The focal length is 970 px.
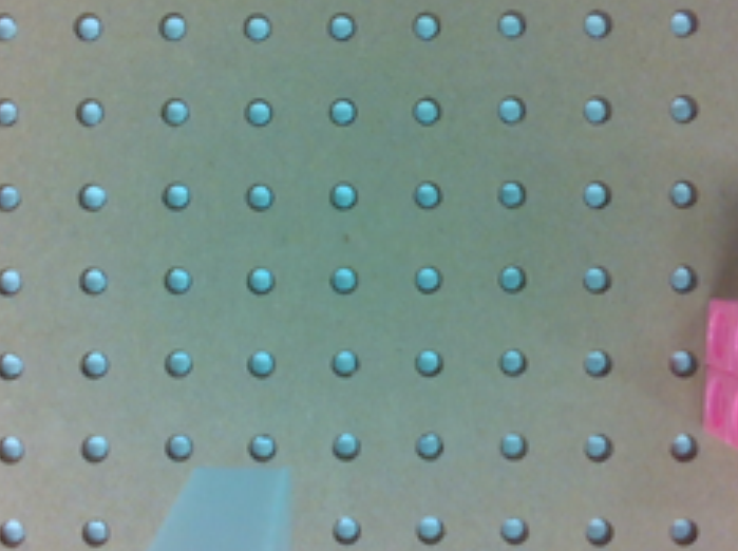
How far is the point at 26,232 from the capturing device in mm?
389

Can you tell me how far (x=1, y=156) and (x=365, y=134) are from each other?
0.147m

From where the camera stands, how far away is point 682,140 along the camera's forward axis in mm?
397

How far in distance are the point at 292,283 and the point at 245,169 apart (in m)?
0.050

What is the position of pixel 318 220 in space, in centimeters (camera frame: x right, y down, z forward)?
(-2.1, -2.3, 39.2)

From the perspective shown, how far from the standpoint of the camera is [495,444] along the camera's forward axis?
39.6 cm

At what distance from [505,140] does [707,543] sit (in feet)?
0.593

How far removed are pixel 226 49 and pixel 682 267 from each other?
20.5 cm

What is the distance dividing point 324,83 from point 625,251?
13.9 centimetres

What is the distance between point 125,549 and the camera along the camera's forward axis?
39.3cm

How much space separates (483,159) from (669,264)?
86 mm

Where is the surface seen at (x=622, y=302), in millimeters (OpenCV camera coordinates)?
(102, 11, 397)

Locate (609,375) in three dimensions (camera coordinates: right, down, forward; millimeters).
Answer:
(97, 40, 398)

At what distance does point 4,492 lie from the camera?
15.40 inches

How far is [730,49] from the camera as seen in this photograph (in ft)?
1.305

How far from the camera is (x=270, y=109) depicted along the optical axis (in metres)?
0.391

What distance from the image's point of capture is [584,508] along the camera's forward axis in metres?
0.399

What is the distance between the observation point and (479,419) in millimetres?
396
